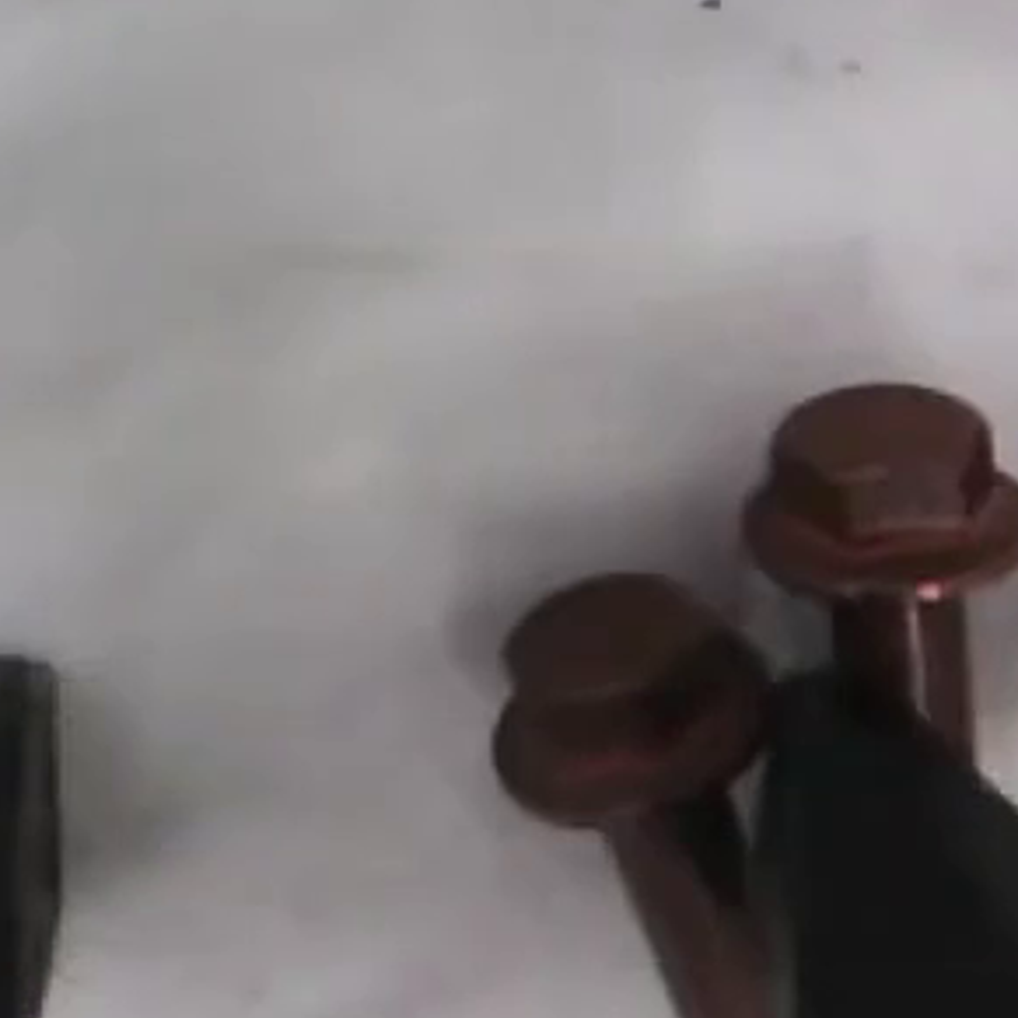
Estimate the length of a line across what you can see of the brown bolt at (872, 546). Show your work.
Real size ≈ 1.7 cm
Edges: (750, 508), (987, 583)
Size in pixels = √((987 − 750)² + (583 − 508)²) = 249 px
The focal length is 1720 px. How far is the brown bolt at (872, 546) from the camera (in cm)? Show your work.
Distance from the camera = focal length × real size ÷ size in pixels = 1720 × 1.7 ÷ 249 = 11.7 cm
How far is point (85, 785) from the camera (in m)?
0.130
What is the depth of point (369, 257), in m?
0.126
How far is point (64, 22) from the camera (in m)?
0.118
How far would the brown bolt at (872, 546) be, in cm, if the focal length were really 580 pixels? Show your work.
Distance from the camera = focal length × real size ÷ size in pixels = 580 × 1.7 ÷ 249 = 4.0 cm
